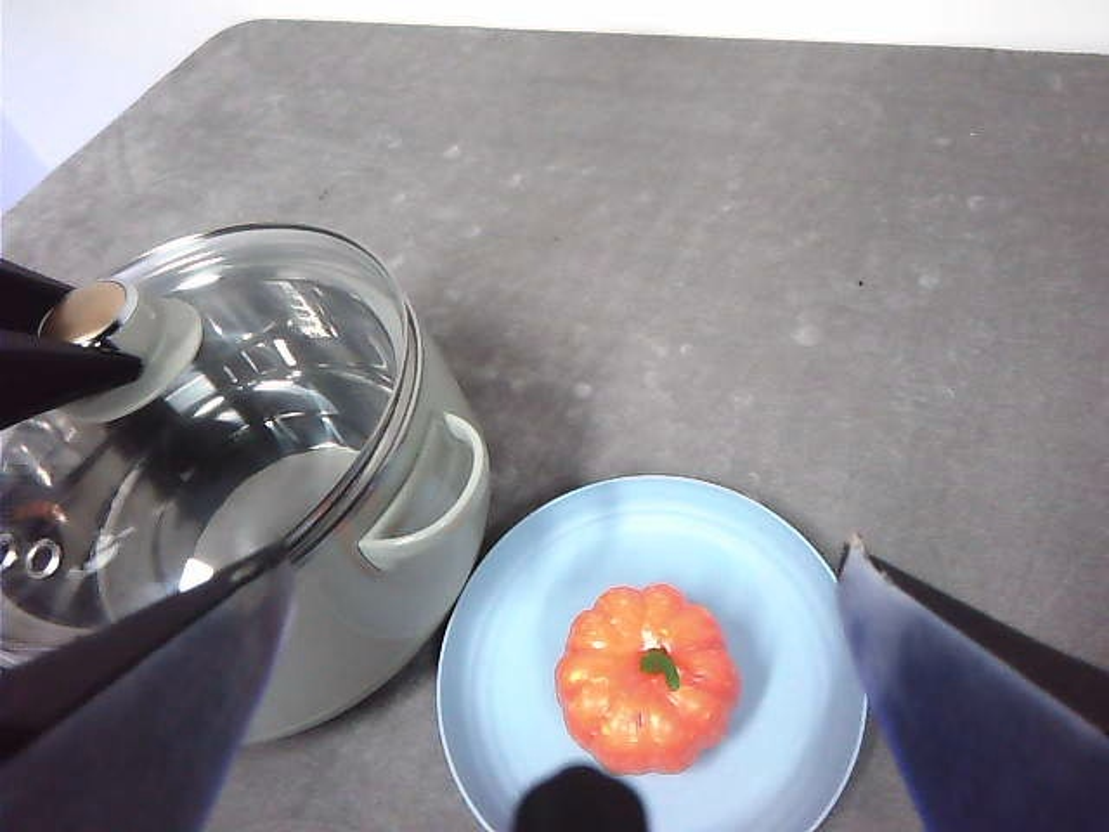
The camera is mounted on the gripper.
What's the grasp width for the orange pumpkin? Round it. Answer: 0.08 m.
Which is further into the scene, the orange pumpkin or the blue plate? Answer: The blue plate.
